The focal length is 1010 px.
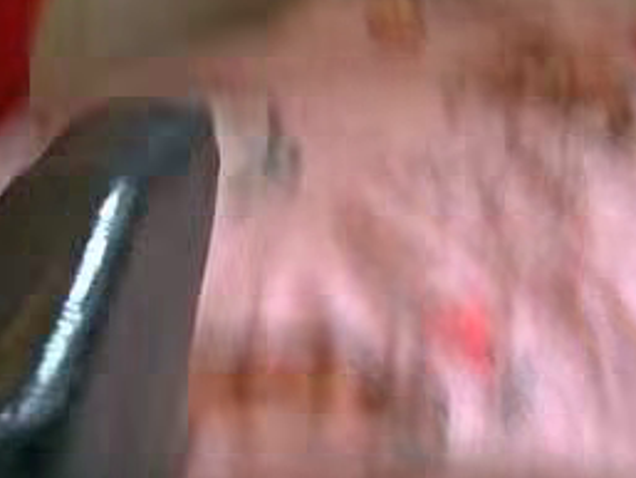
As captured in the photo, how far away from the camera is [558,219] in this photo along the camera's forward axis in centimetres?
78.2

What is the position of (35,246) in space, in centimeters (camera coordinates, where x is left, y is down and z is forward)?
(1.9, 0.0, 6.9)

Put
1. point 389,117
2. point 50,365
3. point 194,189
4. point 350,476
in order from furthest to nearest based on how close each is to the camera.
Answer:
point 389,117 > point 350,476 > point 194,189 > point 50,365

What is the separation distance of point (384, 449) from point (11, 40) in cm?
54.3

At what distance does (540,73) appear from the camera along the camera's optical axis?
98.4 cm

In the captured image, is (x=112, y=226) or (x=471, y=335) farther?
(x=471, y=335)

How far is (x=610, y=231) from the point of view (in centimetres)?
76.8

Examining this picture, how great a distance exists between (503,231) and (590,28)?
1.314 feet

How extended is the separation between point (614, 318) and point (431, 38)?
47.9cm

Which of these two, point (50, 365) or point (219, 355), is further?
point (219, 355)

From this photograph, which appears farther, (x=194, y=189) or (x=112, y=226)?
(x=194, y=189)

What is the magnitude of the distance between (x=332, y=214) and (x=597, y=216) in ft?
0.701

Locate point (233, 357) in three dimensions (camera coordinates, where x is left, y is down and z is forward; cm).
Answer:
(5.3, 7.6, 65.6)

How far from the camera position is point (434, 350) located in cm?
63.9

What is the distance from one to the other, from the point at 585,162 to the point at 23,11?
506 mm

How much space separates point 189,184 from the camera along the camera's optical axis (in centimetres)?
8.9

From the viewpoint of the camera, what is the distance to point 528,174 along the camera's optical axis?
0.837 m

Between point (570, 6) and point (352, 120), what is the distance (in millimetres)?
367

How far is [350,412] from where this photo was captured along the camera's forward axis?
601mm

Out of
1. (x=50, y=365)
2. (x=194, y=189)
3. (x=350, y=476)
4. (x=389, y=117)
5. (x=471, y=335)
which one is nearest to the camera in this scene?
(x=50, y=365)

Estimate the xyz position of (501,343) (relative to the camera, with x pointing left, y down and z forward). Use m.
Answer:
(-0.122, 0.069, 0.657)

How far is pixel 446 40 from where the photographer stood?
1.056 metres

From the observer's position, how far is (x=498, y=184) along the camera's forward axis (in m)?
0.824
